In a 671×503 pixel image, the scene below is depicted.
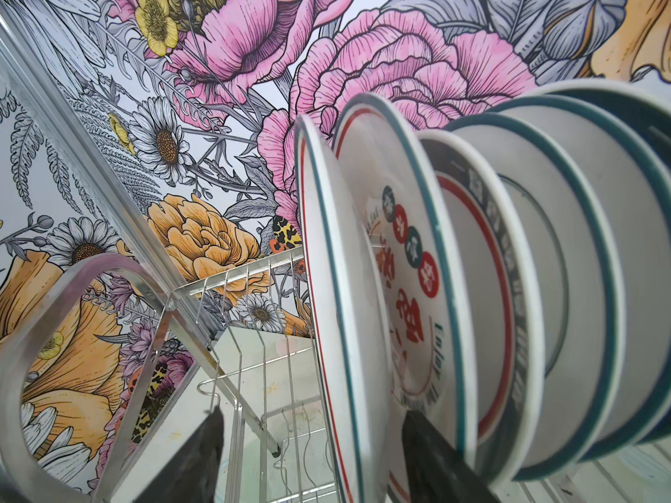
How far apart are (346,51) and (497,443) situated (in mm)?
337

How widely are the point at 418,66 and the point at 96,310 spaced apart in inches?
24.66

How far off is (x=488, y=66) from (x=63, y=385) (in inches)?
28.79

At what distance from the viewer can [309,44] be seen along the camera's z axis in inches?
12.34

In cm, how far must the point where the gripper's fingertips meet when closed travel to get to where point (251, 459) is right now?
46.9

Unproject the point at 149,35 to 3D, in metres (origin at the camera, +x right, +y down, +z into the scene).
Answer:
(-0.234, -0.253, 0.350)

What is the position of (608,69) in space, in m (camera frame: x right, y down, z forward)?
(0.229, -0.144, 0.267)

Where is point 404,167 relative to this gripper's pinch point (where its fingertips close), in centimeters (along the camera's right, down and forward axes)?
(3.0, -8.0, 0.2)

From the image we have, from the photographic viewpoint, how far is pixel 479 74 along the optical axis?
0.957 feet

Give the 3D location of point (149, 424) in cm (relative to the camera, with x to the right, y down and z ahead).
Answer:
(-41.3, 36.0, 57.6)

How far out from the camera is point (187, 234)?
0.546m

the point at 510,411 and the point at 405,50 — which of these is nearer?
the point at 510,411

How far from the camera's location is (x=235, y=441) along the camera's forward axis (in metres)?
0.406

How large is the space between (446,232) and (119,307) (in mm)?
656

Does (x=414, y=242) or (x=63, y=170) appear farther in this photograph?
(x=63, y=170)

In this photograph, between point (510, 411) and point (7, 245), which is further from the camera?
point (7, 245)

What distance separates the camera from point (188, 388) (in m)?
0.583

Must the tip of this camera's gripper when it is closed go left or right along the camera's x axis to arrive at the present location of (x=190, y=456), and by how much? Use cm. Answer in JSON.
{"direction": "left", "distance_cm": 2.8}

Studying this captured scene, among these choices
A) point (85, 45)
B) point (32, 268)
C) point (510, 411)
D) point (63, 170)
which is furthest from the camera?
point (63, 170)

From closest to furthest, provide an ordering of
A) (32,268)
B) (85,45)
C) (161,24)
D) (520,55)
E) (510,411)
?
1. (510,411)
2. (520,55)
3. (161,24)
4. (85,45)
5. (32,268)

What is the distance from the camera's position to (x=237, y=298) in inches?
24.55

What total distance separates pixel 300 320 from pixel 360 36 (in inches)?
18.45

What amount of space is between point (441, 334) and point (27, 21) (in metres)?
0.637

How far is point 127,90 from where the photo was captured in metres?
0.400

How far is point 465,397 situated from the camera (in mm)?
73

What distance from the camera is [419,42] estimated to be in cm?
29.0

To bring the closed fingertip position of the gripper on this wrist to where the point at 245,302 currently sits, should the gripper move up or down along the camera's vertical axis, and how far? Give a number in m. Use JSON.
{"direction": "down", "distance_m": 0.054}
